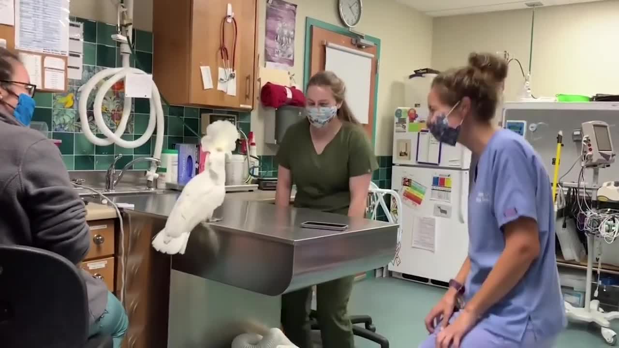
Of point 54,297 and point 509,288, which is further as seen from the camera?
point 509,288

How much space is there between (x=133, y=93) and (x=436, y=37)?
141 inches

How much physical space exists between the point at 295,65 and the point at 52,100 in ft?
5.82

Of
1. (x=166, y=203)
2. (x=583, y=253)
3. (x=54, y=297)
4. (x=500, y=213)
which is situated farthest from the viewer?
(x=583, y=253)

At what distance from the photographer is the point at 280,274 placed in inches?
62.5

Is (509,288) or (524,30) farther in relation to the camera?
(524,30)

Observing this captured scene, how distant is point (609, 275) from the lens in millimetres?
4152

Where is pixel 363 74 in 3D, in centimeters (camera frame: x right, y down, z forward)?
(45, -83, 445)

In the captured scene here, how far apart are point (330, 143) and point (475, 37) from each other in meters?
3.31

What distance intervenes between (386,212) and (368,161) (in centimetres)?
87

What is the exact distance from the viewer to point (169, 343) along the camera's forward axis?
2.01 m

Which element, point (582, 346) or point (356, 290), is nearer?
point (582, 346)

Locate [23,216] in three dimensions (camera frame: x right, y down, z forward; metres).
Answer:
(-0.62, 0.09, 1.16)

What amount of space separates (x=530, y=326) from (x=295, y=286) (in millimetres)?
647

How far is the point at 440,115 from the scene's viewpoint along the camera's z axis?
1.51 metres

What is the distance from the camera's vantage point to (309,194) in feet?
7.93

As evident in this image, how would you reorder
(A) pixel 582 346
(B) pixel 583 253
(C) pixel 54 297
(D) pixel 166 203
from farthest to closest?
(B) pixel 583 253, (A) pixel 582 346, (D) pixel 166 203, (C) pixel 54 297

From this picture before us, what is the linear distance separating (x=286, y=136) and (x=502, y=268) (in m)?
1.36

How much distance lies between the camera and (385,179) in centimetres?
485

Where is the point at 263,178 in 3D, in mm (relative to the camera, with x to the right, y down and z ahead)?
(-282, 28, 3314)

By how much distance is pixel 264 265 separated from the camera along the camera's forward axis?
5.32 ft

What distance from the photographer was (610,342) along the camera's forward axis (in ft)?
10.9

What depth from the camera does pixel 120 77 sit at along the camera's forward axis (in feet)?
8.53
